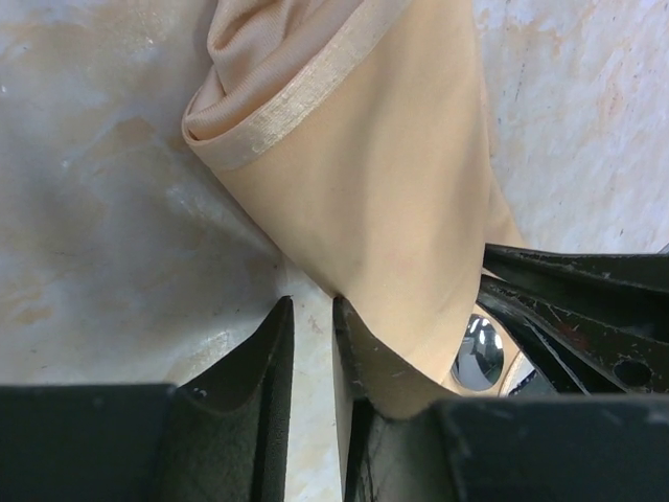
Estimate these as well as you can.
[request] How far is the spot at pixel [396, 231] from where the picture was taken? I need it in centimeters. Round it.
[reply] 14 cm
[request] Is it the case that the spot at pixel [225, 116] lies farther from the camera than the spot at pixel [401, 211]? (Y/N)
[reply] N
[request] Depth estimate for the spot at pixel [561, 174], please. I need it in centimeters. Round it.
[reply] 27 cm
